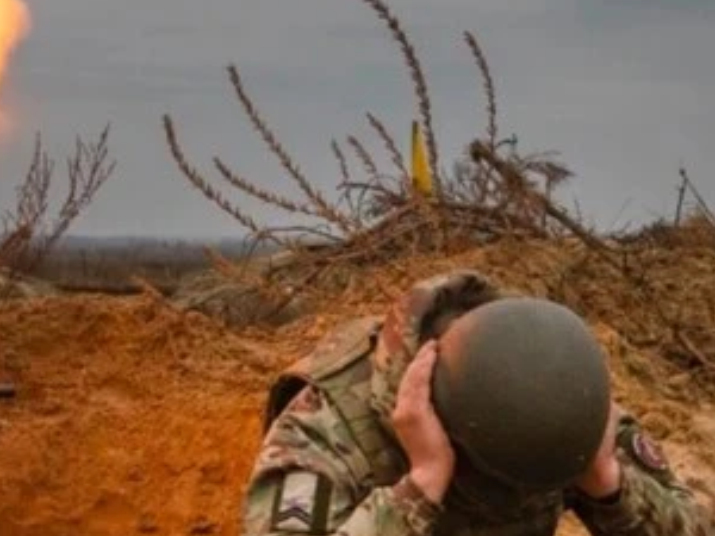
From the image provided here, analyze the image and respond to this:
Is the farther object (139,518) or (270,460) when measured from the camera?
(139,518)

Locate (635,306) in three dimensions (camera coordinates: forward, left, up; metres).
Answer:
(8.88, -1.13, -0.16)

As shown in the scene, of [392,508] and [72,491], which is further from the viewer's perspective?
[72,491]

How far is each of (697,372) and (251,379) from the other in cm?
176

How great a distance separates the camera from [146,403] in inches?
323

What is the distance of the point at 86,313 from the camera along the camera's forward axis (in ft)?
28.8

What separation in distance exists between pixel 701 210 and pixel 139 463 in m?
3.53

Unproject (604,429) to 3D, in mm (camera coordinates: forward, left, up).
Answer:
(4562, -520, -343)

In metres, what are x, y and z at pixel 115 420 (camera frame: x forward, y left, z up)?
(8.13, 0.92, -0.58)

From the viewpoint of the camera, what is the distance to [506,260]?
8683 millimetres

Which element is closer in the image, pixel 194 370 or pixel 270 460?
pixel 270 460

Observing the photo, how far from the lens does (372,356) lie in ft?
15.9

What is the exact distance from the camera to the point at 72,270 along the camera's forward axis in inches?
1570

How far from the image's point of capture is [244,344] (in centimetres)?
870

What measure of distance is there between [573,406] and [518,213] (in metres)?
4.82

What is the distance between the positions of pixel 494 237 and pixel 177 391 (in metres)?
1.68

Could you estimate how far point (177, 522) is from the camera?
7.87 m

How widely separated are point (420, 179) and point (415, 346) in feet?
16.0

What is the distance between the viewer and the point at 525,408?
14.4ft

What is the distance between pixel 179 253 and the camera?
216 feet

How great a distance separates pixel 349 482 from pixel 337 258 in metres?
4.50
